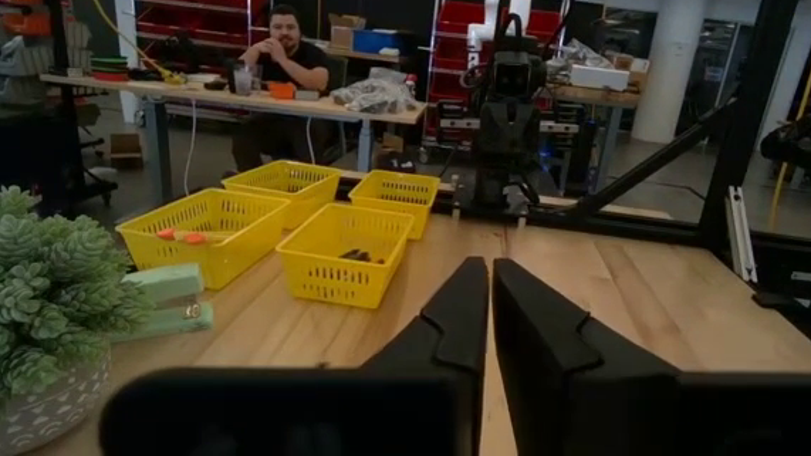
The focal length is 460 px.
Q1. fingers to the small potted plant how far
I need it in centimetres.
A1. 27.2

